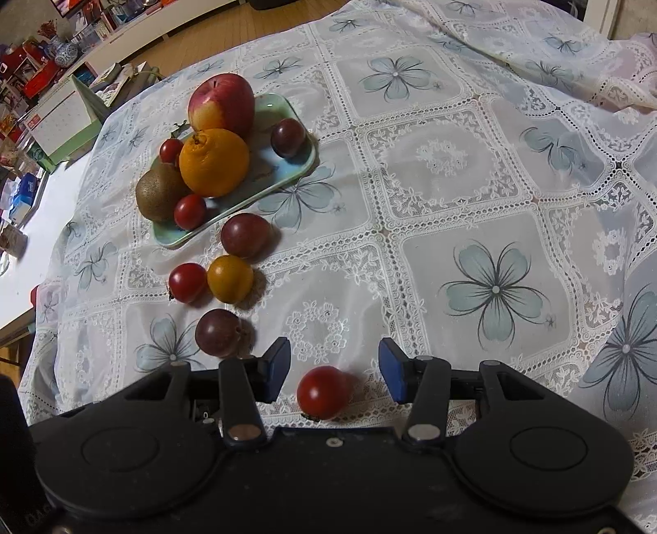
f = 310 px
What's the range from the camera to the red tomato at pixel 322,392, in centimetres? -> 17.4
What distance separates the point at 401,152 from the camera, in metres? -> 0.257
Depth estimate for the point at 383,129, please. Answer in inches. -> 10.7
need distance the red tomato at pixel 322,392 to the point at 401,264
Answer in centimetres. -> 10.5
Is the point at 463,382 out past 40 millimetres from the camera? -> yes
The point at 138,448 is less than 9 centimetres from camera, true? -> yes
